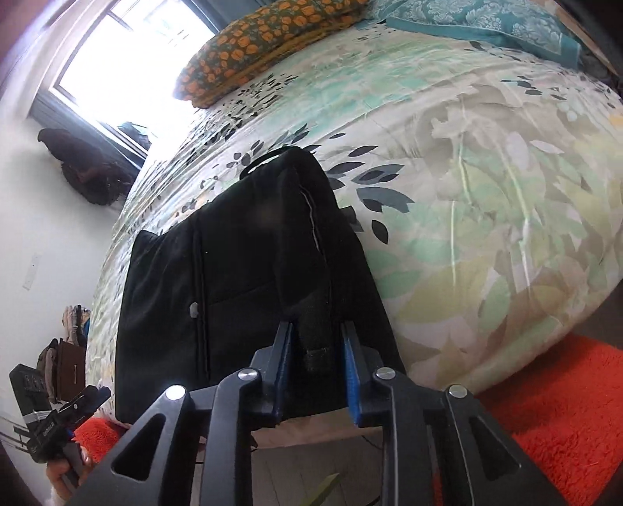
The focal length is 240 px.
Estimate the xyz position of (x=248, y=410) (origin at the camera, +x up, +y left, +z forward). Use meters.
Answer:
(-0.047, 0.022, 0.066)

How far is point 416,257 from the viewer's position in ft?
0.518

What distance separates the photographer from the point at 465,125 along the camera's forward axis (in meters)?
0.176

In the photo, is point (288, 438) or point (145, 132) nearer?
point (288, 438)

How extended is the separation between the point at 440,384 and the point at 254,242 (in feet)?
0.513

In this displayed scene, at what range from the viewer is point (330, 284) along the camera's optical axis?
0.131 meters

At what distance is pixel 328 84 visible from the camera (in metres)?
0.386

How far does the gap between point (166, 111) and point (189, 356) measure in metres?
3.564

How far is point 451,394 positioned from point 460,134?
22.7cm

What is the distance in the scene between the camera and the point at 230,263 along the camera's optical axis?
0.161m

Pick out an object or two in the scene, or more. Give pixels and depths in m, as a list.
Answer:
- pants (241, 296): 0.152 m

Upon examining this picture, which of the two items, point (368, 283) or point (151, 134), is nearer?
point (368, 283)

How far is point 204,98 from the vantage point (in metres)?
0.804

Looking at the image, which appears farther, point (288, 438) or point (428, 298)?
point (288, 438)

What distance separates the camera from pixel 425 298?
0.470 ft

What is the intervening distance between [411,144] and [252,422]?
0.813 ft

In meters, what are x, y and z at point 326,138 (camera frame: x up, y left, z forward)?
(0.169, -0.015, 0.281)

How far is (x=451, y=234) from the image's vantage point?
149mm
